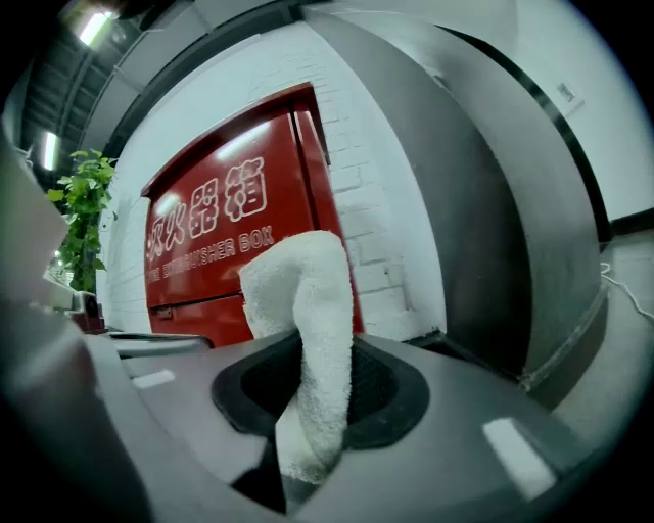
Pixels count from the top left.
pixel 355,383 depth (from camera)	7.6 cm
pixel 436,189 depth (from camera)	23.8 cm
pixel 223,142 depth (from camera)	16.1 cm
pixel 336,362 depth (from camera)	7.7 cm
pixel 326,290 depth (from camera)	8.4 cm
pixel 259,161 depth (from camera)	14.3 cm
